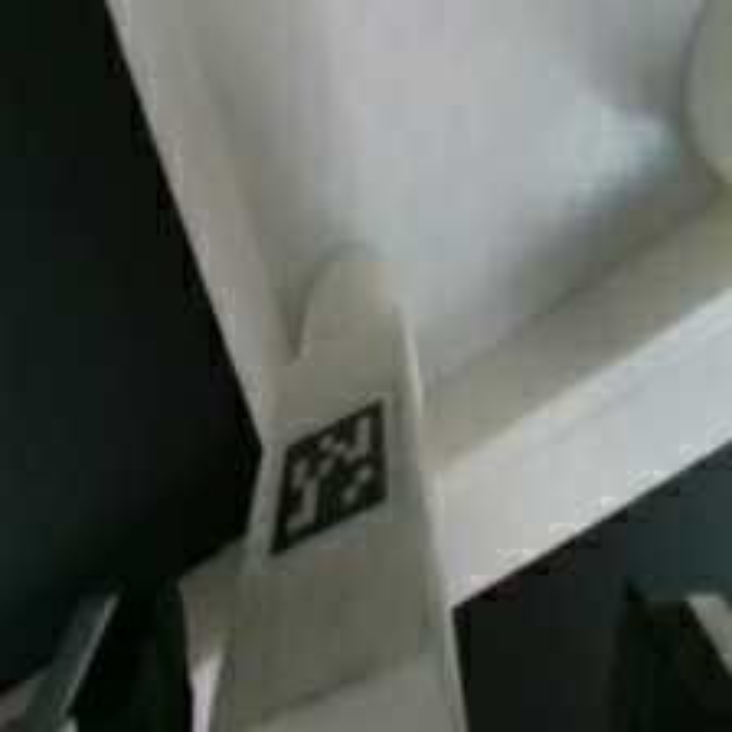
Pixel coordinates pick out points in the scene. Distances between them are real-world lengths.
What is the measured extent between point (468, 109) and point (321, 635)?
0.096 metres

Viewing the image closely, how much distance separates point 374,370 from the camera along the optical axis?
10.9 centimetres

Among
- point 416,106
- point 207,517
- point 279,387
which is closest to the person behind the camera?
point 279,387

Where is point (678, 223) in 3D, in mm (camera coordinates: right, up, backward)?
(89, 22, -150)

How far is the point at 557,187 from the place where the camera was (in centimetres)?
14.6

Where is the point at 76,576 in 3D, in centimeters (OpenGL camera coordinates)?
(-10.2, -4.2, -18.0)

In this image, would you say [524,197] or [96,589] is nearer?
[524,197]

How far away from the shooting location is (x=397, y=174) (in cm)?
14.3

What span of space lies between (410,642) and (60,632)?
17.1cm

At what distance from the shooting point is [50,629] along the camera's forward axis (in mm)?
186

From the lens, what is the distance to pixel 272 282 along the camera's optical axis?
15.0 centimetres

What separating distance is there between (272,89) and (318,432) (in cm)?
6.1

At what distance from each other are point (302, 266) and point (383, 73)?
0.125ft

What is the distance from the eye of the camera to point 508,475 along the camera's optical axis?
0.140 m

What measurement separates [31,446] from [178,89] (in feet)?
0.317

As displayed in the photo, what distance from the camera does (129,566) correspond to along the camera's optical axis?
180mm

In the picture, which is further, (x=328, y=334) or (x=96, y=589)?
(x=96, y=589)

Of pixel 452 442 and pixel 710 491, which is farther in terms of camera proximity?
pixel 710 491

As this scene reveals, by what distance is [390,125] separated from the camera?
139mm

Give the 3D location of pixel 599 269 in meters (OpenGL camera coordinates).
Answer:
(0.067, 0.015, -0.153)

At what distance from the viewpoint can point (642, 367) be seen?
13.3 cm

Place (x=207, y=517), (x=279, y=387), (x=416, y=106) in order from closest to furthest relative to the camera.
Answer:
(x=279, y=387), (x=416, y=106), (x=207, y=517)

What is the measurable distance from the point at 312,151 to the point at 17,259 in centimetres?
8.7
